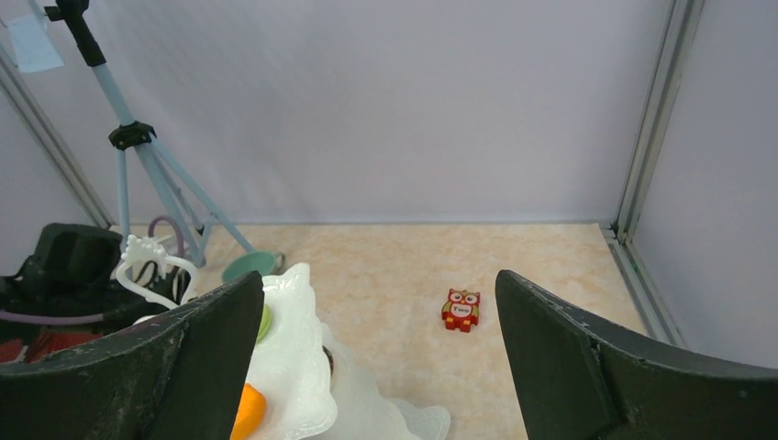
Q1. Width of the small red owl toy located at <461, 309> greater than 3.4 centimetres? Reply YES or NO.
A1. YES

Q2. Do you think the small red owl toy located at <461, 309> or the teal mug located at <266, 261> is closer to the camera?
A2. the small red owl toy

